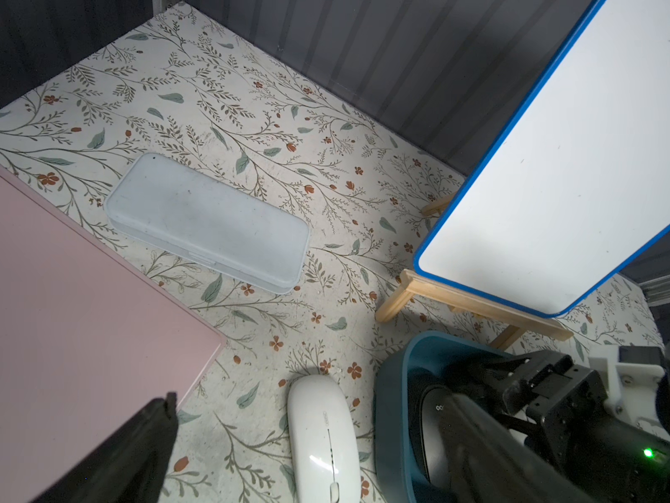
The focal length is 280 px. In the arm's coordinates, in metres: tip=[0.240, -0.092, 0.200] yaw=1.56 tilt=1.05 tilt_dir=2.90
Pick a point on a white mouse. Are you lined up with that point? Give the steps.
White mouse: at (320, 421)
Going straight down, the gripper lands at: (226, 422)
Error right in the image ≈ 0.077 m
Error up in the image ≈ 0.001 m
Image right, in the arm's axes = (cos(yaw), sin(yaw)) = (cos(1.56), sin(1.56)) = (0.011, 1.000)
Image up, in the arm's axes = (-sin(yaw), cos(yaw)) = (-1.000, 0.011)
Move = error right * image right + error up * image up = 0.077 * (0.011, 1.000) + 0.001 * (-1.000, 0.011) = (0.000, 0.077) m
New position = tip + move = (0.240, -0.092) + (0.000, 0.077) = (0.240, -0.015) m
Length of the move = sqrt(0.000^2 + 0.077^2) = 0.077 m
Lined up (within 0.02 m)? 0.077 >= 0.02, so no
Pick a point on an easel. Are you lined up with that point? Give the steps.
Easel: at (415, 285)
Going straight down, the gripper lands at: (226, 422)
Error right in the image ≈ 0.159 m
Error up in the image ≈ 0.112 m
Image right, in the arm's axes = (cos(yaw), sin(yaw)) = (cos(1.56), sin(1.56)) = (0.011, 1.000)
Image up, in the arm's axes = (-sin(yaw), cos(yaw)) = (-1.000, 0.011)
Move = error right * image right + error up * image up = 0.159 * (0.011, 1.000) + 0.112 * (-1.000, 0.011) = (-0.110, 0.160) m
New position = tip + move = (0.240, -0.092) + (-0.110, 0.160) = (0.130, 0.068) m
Length of the move = sqrt((-0.110)^2 + 0.160^2) = 0.194 m
Lined up (within 0.02 m)? 0.194 >= 0.02, so no
